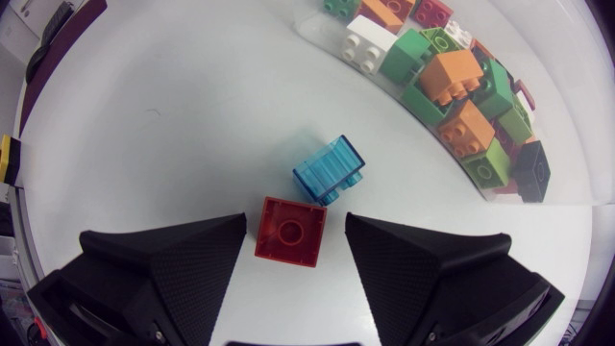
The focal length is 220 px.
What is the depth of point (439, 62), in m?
0.087
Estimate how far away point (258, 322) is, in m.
0.112
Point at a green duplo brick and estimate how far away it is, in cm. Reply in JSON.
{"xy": [408, 56], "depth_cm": 10.1}
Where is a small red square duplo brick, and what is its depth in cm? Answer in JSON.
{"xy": [291, 219], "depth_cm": 10.9}
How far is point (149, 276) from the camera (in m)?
0.039
